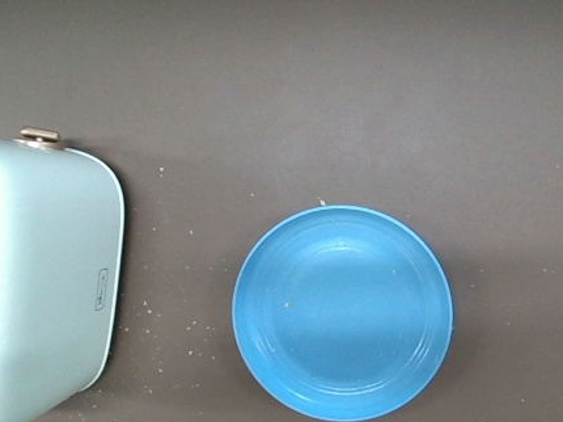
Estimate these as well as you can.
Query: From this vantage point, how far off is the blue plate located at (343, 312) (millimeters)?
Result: Approximately 472 mm.
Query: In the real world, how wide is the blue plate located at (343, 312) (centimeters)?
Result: Approximately 19.8 cm.
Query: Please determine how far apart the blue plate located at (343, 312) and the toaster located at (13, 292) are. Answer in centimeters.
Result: Approximately 26.1 cm.
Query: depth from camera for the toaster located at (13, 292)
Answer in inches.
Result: Approximately 13.3 in.
